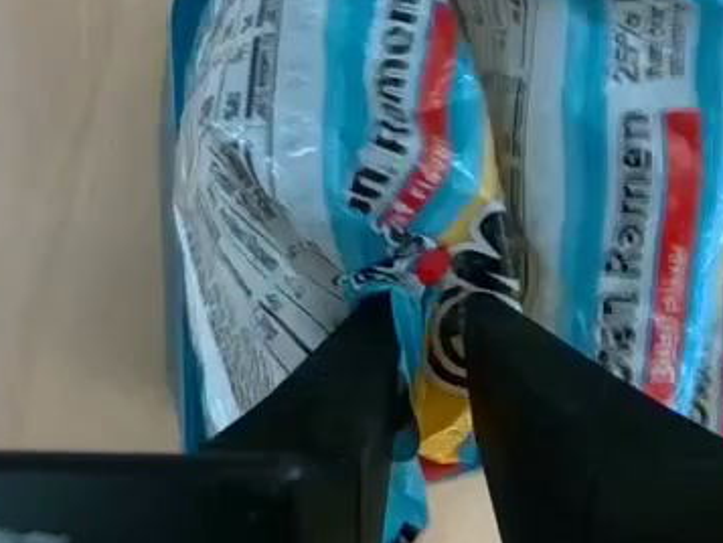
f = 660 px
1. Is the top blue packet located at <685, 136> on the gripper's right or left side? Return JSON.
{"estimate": "right"}
